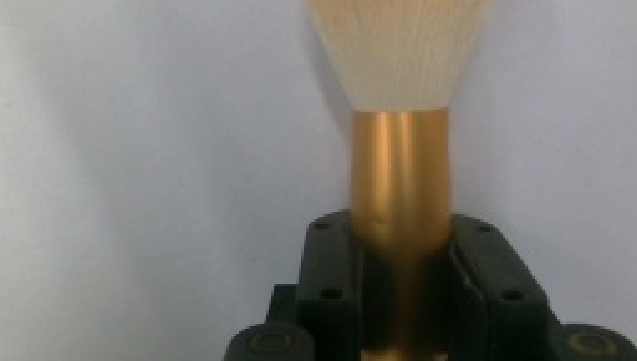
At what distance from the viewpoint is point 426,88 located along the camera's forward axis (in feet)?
0.264

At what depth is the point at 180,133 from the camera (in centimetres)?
10.7

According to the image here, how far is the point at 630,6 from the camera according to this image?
0.318 ft

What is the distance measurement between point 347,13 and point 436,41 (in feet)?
0.045

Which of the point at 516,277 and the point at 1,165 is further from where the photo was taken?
the point at 1,165

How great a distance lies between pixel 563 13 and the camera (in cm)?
9.8

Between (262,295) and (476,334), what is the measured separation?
2.00 inches

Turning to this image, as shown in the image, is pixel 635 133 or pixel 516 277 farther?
pixel 635 133

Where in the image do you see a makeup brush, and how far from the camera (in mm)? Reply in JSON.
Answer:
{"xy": [401, 11], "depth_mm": 80}

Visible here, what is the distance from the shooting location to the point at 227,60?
104 millimetres

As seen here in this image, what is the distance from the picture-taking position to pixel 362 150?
0.083m

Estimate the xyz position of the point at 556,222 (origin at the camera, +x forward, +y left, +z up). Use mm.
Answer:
(103, -47, -8)

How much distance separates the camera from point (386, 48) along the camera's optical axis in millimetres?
81

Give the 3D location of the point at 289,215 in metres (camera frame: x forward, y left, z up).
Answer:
(0.107, 0.005, -0.007)

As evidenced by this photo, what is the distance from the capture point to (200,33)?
4.10 inches

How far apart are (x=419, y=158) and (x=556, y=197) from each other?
0.127 ft

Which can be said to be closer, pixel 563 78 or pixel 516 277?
pixel 516 277
